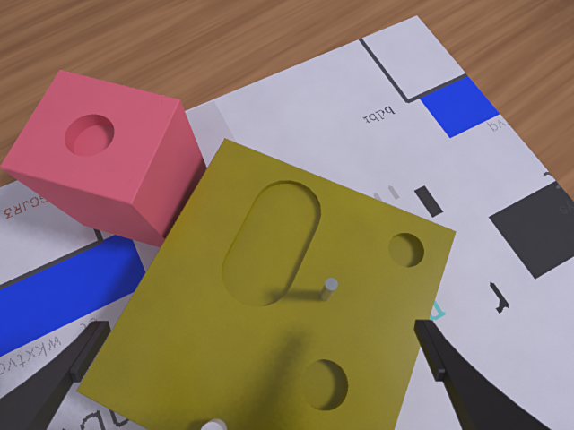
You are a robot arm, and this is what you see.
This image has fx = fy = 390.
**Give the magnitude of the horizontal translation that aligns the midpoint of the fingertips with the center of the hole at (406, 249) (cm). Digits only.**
7.9

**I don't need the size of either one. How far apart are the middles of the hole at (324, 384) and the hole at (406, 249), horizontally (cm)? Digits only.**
7.5

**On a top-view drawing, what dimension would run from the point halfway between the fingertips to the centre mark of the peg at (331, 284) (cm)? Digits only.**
3.2

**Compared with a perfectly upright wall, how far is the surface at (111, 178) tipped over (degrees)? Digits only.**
90

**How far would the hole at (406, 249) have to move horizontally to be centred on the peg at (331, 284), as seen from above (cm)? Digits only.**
4.7

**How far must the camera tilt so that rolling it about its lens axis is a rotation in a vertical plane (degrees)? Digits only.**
69

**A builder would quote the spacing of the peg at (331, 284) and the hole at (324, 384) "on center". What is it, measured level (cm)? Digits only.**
3.8

